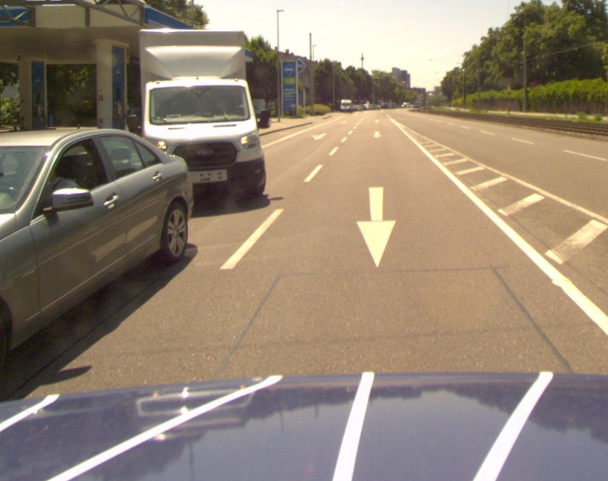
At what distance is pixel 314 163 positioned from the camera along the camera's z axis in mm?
15641

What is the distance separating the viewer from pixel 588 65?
6588 cm

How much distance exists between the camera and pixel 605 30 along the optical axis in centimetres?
6192

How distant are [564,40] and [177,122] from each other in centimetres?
6728

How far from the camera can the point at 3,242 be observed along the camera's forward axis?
11.5ft

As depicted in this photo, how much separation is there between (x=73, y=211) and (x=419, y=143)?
1758 cm

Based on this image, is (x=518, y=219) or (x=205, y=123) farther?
(x=205, y=123)

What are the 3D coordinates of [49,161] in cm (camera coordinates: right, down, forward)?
(-192, -63, 426)

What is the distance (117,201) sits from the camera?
185 inches

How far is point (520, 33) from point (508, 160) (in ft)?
224

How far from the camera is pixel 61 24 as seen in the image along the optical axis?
20815mm

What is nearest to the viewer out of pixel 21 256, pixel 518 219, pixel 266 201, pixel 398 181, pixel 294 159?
pixel 21 256

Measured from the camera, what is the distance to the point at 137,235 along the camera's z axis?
4878 millimetres

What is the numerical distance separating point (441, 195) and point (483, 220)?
2.12 m

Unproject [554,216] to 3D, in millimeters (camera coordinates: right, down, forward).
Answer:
(3547, -303, 7201)

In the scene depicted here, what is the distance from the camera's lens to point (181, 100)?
11060 millimetres

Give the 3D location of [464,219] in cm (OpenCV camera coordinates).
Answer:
(228, -28, 736)

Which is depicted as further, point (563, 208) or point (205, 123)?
point (205, 123)

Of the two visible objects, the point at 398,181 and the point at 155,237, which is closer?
the point at 155,237

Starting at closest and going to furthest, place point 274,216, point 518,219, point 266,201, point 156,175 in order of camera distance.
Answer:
1. point 156,175
2. point 518,219
3. point 274,216
4. point 266,201

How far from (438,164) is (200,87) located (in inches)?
264

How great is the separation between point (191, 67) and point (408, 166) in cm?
608

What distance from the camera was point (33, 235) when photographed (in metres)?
3.64
